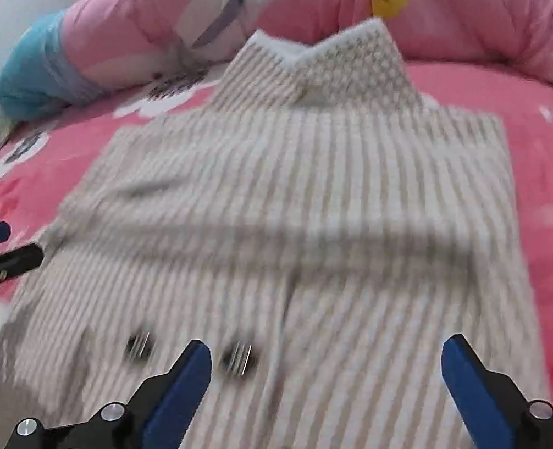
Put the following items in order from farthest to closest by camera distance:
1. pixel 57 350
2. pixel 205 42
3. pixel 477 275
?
pixel 205 42 > pixel 57 350 > pixel 477 275

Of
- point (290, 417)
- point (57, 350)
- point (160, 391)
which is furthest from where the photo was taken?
point (57, 350)

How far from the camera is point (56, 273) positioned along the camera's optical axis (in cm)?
26.3

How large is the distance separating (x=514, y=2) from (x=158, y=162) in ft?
1.68

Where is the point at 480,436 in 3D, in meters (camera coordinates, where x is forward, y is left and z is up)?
(0.064, -0.052, -0.055)

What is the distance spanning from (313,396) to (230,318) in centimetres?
6.6

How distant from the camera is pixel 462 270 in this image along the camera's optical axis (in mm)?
178

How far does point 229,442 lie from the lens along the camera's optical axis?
14.1 cm

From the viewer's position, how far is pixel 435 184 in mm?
220

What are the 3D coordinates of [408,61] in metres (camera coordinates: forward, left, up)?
(0.447, -0.190, 0.254)

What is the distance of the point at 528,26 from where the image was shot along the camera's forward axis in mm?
329

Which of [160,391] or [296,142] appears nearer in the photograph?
[160,391]

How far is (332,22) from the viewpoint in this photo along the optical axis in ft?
1.51

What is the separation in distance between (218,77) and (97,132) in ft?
0.76

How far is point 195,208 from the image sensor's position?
0.785 feet

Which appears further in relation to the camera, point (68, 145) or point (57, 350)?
point (68, 145)

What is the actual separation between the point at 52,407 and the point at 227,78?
37.6 centimetres

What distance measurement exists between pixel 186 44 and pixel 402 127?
1.459ft

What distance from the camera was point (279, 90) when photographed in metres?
0.35

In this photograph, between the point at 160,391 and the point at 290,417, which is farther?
the point at 290,417

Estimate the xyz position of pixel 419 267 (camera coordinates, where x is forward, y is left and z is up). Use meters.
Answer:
(0.189, -0.085, -0.025)

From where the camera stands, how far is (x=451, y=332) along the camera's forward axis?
15.8 centimetres
